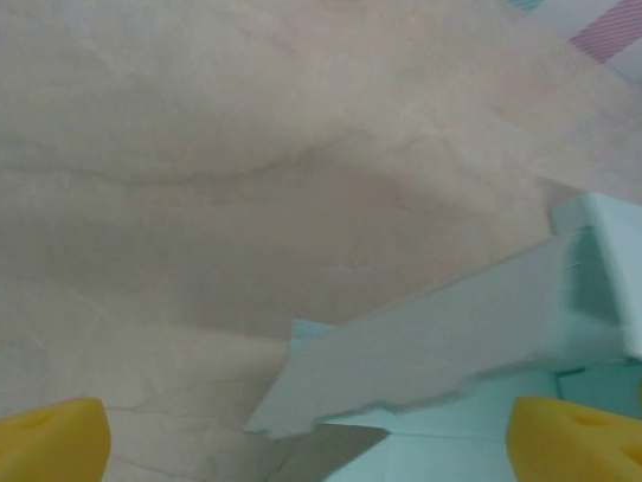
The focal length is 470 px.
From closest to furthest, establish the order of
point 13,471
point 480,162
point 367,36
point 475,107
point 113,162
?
point 13,471
point 113,162
point 367,36
point 480,162
point 475,107

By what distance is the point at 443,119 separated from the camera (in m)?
0.39

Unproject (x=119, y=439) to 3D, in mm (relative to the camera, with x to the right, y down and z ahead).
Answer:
(-83, 81, 185)

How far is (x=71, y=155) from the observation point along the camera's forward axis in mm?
214

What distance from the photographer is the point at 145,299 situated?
0.689 ft

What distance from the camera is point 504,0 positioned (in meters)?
0.55

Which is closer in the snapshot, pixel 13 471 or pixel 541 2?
pixel 13 471

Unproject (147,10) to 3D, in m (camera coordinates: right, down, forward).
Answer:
(-0.101, -0.134, 0.266)

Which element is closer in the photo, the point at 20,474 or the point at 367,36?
the point at 20,474

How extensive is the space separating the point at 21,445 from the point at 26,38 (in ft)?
0.73

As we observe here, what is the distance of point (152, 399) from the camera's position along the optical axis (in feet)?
0.65

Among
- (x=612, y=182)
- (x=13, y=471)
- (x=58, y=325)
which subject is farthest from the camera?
(x=612, y=182)

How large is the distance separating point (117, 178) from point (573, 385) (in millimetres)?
268

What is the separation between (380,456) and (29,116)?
0.702 ft

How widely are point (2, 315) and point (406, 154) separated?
0.27 metres

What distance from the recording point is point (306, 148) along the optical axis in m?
0.30

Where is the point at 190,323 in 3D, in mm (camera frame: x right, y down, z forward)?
(-62, 39, 218)

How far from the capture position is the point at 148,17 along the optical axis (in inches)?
10.43

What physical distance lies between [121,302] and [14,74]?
120 millimetres

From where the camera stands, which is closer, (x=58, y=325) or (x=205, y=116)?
(x=58, y=325)

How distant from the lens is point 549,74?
1.775ft

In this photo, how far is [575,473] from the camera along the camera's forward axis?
73 mm

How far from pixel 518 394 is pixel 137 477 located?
0.18m
